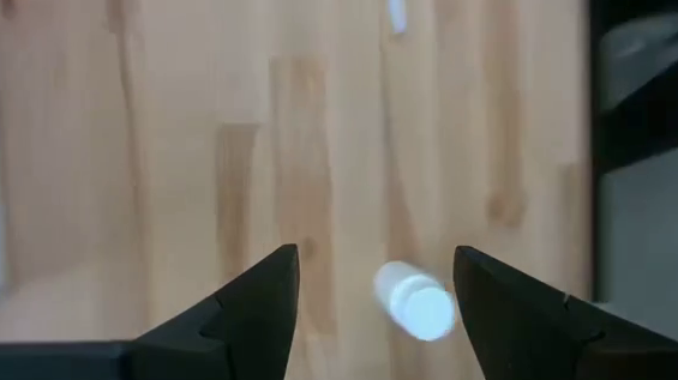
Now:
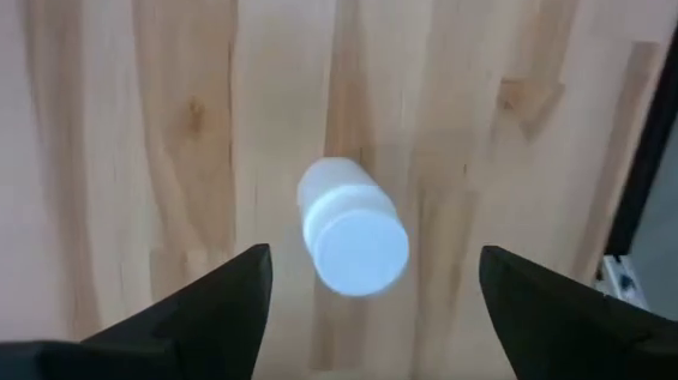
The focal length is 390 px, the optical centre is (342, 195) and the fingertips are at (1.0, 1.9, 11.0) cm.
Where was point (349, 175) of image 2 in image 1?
[410, 270]
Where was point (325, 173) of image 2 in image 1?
[393, 271]
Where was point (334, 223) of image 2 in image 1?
[410, 299]
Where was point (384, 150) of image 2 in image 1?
[426, 251]
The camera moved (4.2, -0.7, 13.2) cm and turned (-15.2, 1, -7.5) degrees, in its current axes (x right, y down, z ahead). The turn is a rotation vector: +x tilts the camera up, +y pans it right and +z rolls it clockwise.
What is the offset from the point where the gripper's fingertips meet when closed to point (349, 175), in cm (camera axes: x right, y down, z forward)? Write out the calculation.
In image 1: (410, 270)
Lens distortion: small
With the camera's turn undone = (410, 270) rotated by (15.2, -1, 7.5) degrees = (398, 173)
Shift in x = 398 - 349 = 49 px
Pixels from centre = 398 - 342 = 56 px
Depth = (focal length × move right - pixels from centre × move ahead) / shift = (390 × 4.2 - 56 × 13.2) / 49 = (1638 - 739.2) / 49 = 898.8 / 49 = 18.3 cm
Right of the camera = (x - centre x) × depth / focal length = (349 - 342) × 18.3 / 390 = 0.3 cm
Down from the camera = (y - centre y) × depth / focal length = (175 - 195) × 18.3 / 390 = -0.9 cm
From the fingertips = (right, down, depth) - fingertips = (0.3, -0.9, 18.3) - (1.0, 1.9, 11.0) = (-0.7, -2.8, 7.3) cm
Is that point where the fingertips would close? no
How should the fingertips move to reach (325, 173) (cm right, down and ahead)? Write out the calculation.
In image 1: (393, 271)
Lens distortion: small
With the camera's turn undone = (393, 271) rotated by (15.2, -1, 7.5) degrees = (382, 172)
Shift in x = 382 - 325 = 57 px
Pixels from centre = 382 - 342 = 40 px
Depth = (focal length × move right - pixels from centre × move ahead) / shift = (390 × 4.2 - 40 × 13.2) / 57 = (1638 - 528) / 57 = 1110 / 57 = 19.5 cm
Right of the camera = (x - centre x) × depth / focal length = (325 - 342) × 19.5 / 390 = -0.8 cm
Down from the camera = (y - centre y) × depth / focal length = (173 - 195) × 19.5 / 390 = -1.1 cm
From the fingertips = (right, down, depth) - fingertips = (-0.8, -1.1, 19.5) - (1.0, 1.9, 11.0) = (-1.8, -3.0, 8.5) cm
Is that point where the fingertips would close? no
